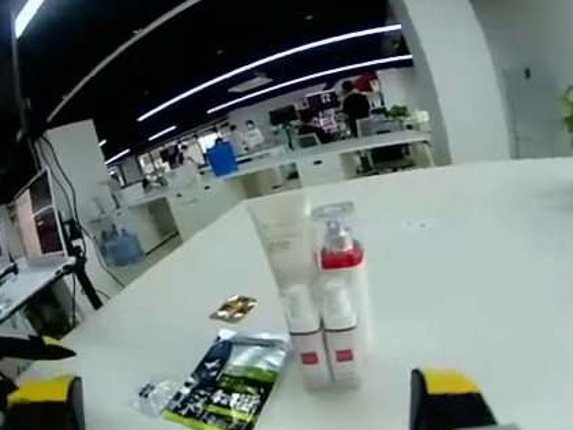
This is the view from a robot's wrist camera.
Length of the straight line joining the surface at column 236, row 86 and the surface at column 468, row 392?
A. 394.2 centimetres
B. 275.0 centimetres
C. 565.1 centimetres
C. 565.1 centimetres

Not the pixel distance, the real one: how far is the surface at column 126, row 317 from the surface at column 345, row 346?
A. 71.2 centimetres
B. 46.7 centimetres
B. 46.7 centimetres

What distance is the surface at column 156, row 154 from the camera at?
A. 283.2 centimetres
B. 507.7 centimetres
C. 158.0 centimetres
B. 507.7 centimetres

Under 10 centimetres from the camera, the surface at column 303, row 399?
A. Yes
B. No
B. No

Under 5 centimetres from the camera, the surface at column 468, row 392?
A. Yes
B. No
B. No

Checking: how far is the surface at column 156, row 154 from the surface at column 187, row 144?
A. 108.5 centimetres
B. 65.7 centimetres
B. 65.7 centimetres

